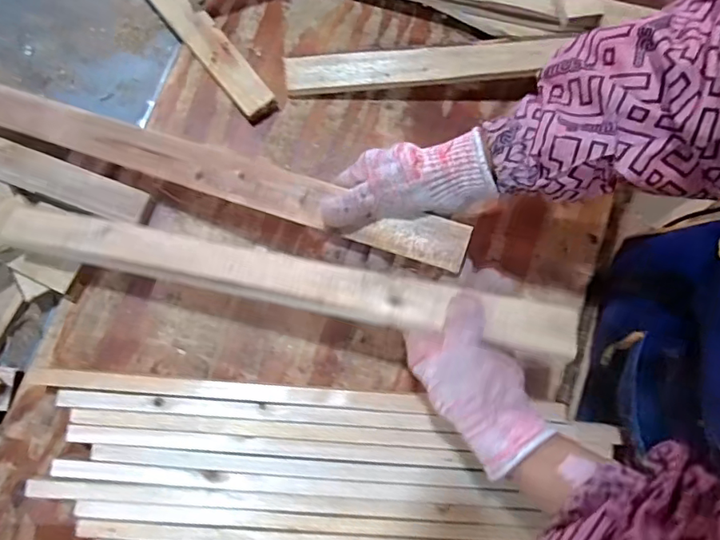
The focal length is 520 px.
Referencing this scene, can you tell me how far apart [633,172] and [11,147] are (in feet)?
1.848

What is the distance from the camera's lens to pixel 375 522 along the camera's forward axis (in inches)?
18.33

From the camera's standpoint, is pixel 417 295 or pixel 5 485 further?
pixel 5 485

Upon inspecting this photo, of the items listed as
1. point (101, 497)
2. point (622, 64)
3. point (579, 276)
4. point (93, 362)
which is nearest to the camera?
point (622, 64)

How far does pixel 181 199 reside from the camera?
54.0 centimetres

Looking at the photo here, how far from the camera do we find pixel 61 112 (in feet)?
1.596

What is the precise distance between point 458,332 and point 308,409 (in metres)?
0.169

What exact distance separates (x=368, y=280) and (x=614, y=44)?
0.241 meters

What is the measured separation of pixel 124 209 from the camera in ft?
1.665

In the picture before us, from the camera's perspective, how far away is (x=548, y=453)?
370 millimetres

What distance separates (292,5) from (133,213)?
29.5cm

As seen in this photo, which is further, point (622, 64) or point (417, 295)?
point (417, 295)

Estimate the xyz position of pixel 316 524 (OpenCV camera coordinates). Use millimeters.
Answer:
(-39, 226, 461)

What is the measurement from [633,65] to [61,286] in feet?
1.678

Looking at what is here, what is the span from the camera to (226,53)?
54.9cm

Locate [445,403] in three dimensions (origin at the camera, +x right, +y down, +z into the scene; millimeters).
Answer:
(64, 100, 395)

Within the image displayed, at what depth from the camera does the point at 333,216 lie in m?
0.430

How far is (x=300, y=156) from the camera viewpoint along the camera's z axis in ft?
1.834

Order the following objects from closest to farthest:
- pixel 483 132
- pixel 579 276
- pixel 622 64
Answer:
pixel 622 64, pixel 483 132, pixel 579 276

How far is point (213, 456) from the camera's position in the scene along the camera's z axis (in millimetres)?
464

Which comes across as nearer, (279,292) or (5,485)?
(279,292)

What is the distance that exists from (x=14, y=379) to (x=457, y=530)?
1.461ft

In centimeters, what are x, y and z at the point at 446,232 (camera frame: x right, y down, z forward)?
(7.0, -3.0, 43.1)
